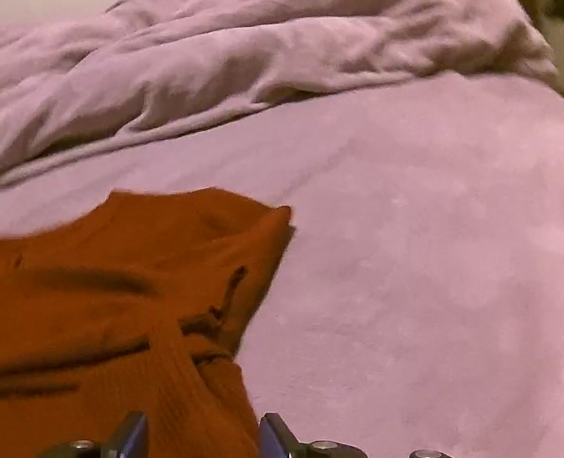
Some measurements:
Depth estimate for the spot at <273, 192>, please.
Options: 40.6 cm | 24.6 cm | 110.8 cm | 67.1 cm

40.6 cm

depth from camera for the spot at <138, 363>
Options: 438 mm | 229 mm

229 mm

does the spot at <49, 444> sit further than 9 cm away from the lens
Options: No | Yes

Yes

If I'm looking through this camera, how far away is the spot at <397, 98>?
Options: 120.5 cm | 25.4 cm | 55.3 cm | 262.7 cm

55.3 cm

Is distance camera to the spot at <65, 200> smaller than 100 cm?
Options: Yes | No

Yes

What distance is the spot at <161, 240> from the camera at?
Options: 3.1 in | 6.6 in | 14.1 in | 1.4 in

14.1 in

